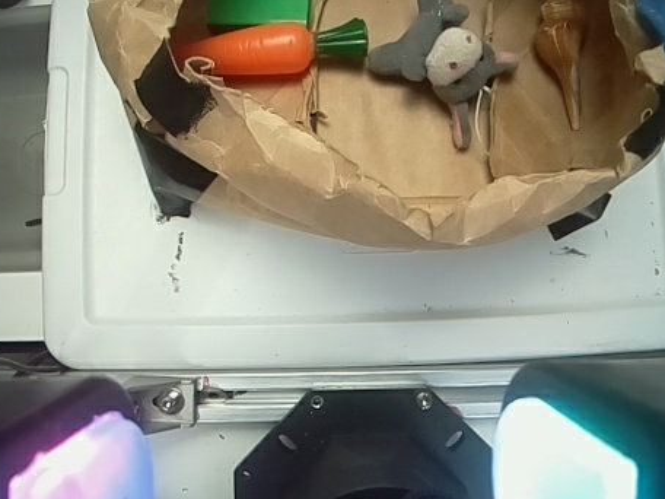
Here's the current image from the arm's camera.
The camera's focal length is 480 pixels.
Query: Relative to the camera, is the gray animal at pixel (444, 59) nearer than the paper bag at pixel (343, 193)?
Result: No
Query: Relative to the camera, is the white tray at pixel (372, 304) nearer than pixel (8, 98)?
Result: Yes
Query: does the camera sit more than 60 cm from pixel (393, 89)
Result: No
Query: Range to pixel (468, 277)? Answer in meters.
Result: 0.290 m
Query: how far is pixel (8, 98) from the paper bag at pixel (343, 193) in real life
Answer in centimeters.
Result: 35.2 cm
